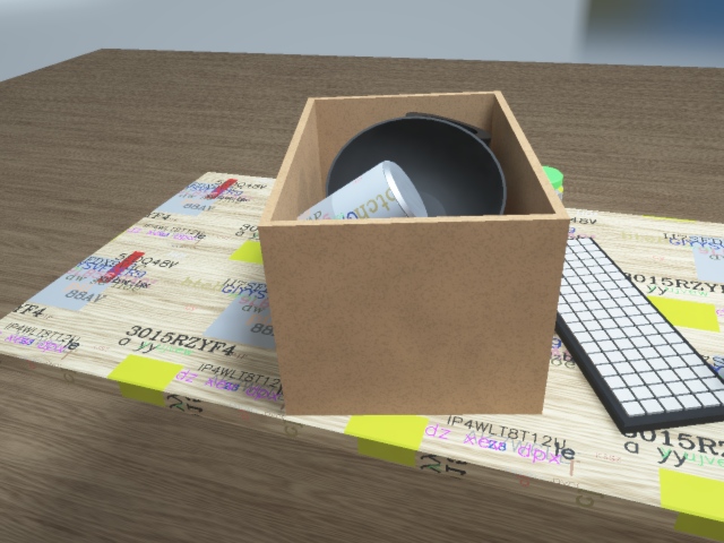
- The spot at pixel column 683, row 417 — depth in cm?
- 59.0 cm
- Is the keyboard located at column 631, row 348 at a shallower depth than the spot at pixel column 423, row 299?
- no
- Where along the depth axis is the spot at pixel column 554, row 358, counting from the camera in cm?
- 69.3 cm
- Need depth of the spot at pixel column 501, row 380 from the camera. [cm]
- 59.9 cm
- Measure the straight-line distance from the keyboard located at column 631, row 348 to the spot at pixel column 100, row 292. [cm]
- 68.7 cm
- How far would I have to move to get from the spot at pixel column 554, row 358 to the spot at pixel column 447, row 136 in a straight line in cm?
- 28.1 cm
